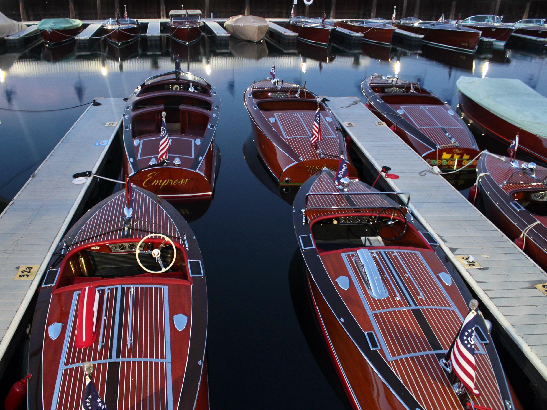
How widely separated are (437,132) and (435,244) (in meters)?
5.25

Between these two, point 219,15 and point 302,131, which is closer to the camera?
point 302,131

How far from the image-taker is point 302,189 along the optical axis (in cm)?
712

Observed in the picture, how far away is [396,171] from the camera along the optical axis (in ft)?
29.0

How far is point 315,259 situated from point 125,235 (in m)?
2.70

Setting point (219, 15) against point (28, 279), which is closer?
point (28, 279)

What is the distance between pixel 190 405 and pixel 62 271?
8.15 ft

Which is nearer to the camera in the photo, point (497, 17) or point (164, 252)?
point (164, 252)

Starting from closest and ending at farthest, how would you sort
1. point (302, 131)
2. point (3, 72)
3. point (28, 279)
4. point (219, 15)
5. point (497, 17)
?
point (28, 279) → point (302, 131) → point (3, 72) → point (497, 17) → point (219, 15)

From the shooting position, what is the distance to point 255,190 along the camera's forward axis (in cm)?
928

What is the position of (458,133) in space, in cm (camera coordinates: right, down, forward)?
(487, -190, 1000)

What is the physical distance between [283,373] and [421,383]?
1.93 metres

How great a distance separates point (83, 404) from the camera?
3.20 metres

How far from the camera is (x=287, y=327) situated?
5875 millimetres

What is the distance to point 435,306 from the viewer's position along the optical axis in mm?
4834

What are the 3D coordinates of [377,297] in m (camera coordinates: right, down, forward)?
(1.34, 1.18, 4.87)

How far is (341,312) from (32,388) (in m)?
3.41

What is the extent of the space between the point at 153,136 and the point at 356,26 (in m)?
23.3

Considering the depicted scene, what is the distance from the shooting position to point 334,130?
31.2 ft

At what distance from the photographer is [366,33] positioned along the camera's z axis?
88.5ft

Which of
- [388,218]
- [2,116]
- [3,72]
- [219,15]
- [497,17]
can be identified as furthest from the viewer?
[219,15]

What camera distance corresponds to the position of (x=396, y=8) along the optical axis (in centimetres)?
3536

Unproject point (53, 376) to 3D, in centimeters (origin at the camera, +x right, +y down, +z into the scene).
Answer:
(-223, 174, 384)
